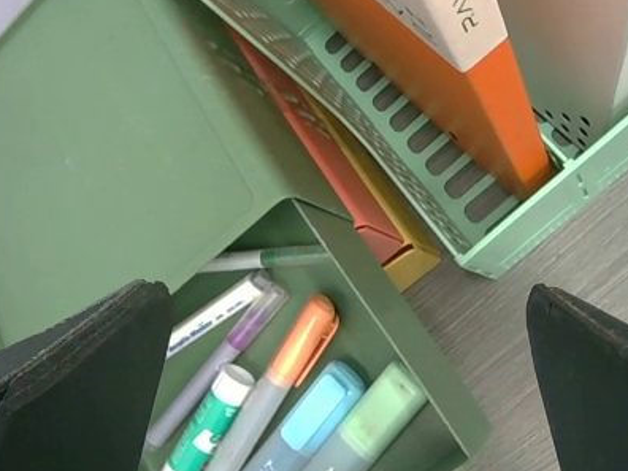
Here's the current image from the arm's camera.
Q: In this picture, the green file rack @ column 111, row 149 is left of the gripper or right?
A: Left
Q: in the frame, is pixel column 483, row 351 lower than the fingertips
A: Yes
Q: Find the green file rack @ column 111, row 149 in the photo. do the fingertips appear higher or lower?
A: Lower
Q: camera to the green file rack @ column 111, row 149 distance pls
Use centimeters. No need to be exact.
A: Approximately 30 centimetres
